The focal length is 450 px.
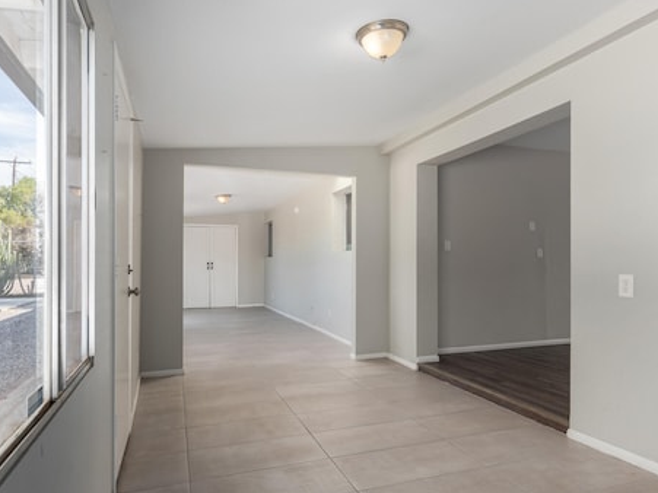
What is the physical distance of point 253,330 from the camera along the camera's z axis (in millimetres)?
6983

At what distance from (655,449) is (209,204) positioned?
7.87m

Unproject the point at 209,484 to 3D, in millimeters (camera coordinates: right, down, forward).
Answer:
(-597, 1191, 2202)

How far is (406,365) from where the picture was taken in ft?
15.4

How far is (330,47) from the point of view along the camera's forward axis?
273cm

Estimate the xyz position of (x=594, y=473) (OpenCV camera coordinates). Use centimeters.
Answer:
(139, 119, 234)

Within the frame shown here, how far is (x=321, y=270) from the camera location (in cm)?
700

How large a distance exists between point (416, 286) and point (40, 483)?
3.91 metres

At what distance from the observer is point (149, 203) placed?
444cm

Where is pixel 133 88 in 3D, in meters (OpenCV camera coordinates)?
(-1.40, -1.13, 3.23)

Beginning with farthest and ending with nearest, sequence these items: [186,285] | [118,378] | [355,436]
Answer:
[186,285] > [355,436] > [118,378]

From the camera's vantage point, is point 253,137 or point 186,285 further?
point 186,285

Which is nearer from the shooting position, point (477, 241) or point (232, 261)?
point (477, 241)

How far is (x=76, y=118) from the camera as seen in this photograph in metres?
1.58

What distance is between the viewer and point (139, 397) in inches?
144

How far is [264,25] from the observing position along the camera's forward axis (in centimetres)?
248

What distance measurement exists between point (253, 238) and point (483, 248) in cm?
634

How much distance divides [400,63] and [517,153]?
9.83 feet

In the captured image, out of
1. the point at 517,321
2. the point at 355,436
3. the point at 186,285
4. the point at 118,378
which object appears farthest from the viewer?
the point at 186,285

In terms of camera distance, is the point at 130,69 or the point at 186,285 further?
the point at 186,285

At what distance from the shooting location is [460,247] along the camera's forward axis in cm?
510

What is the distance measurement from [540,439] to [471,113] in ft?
8.13

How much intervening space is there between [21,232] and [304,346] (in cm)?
493
